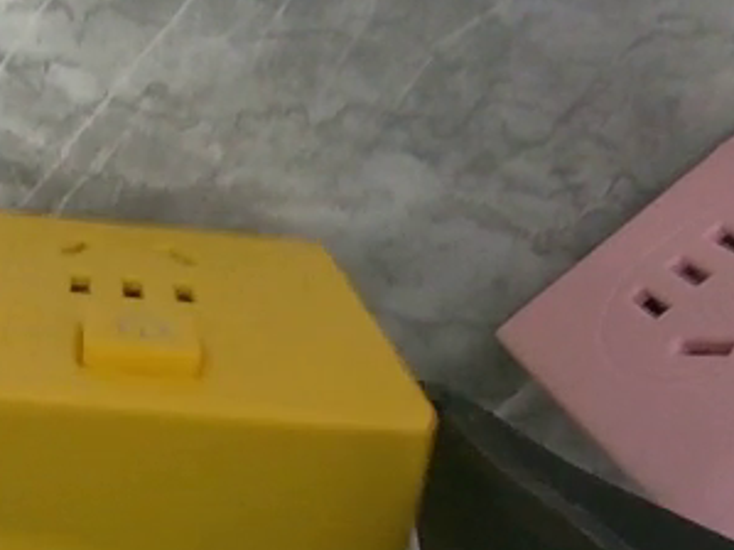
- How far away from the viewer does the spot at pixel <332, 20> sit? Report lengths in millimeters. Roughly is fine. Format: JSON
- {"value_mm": 150}
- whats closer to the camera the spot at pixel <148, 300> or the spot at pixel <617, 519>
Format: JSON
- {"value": "spot at pixel <617, 519>"}
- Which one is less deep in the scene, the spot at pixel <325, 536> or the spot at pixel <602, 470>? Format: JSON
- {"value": "spot at pixel <325, 536>"}
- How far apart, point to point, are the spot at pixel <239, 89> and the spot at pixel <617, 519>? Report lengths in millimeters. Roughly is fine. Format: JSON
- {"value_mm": 80}
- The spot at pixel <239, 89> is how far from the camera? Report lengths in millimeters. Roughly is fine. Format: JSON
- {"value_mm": 149}
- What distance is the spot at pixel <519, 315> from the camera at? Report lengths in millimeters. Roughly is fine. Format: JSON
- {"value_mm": 167}
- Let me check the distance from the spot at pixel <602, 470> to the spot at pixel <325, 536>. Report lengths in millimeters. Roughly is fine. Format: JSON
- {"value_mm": 81}
